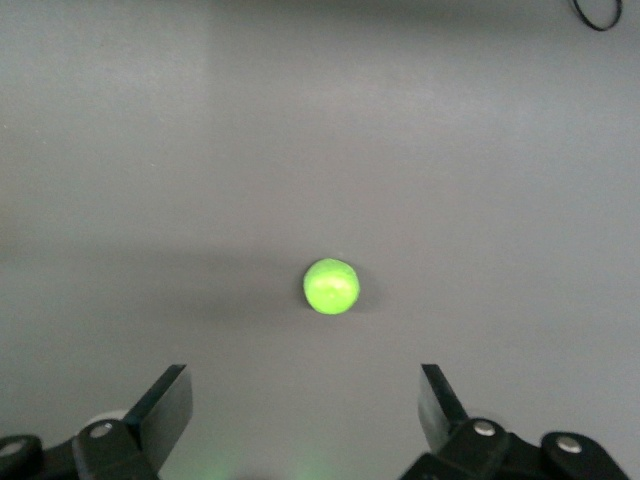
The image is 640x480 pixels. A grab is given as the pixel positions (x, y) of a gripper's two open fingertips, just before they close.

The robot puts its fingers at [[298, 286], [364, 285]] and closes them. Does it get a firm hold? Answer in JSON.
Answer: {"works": true}

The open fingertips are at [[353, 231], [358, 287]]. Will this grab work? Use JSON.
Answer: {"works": false, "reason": "finger_hits_object"}

